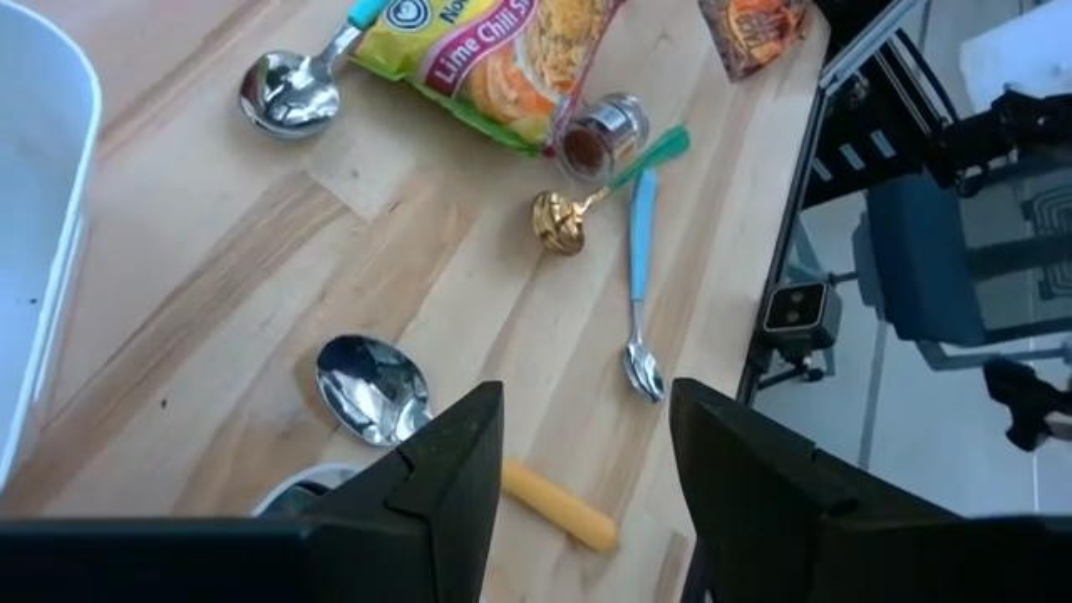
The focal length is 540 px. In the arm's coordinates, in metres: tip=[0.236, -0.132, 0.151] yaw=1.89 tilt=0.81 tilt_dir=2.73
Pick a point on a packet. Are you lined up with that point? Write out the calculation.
Packet: pixel (493, 56)
Where the gripper would land if it went straight down: (363, 415)
Gap right in the picture: about 0.046 m
Gap up in the picture: about 0.180 m
Picture right, in the arm's axes = (cos(yaw), sin(yaw)) = (cos(1.89), sin(1.89)) = (-0.314, 0.949)
Picture up, in the arm's axes = (-sin(yaw), cos(yaw)) = (-0.949, -0.314)
Move = gap right * picture right + gap up * picture up = 0.046 * (-0.314, 0.949) + 0.180 * (-0.949, -0.314) = (-0.185, -0.013) m
New position = tip + move = (0.236, -0.132) + (-0.185, -0.013) = (0.051, -0.145) m
Distance to move = sqrt((-0.185)^2 + (-0.013)^2) = 0.185 m
Lined up (within 0.02 m)? 0.185 >= 0.02, so no
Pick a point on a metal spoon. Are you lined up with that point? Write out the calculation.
Metal spoon: pixel (642, 369)
Where the gripper would land if it went straight down: (363, 415)
Gap right in the picture: about 0.165 m
Gap up in the picture: about 0.031 m
Picture right, in the arm's axes = (cos(yaw), sin(yaw)) = (cos(1.89), sin(1.89)) = (-0.314, 0.949)
Picture up, in the arm's axes = (-sin(yaw), cos(yaw)) = (-0.949, -0.314)
Move = gap right * picture right + gap up * picture up = 0.165 * (-0.314, 0.949) + 0.031 * (-0.949, -0.314) = (-0.081, 0.147) m
New position = tip + move = (0.236, -0.132) + (-0.081, 0.147) = (0.155, 0.015) m
Distance to move = sqrt((-0.081)^2 + 0.147^2) = 0.168 m
Lined up (within 0.02 m)? 0.168 >= 0.02, so no
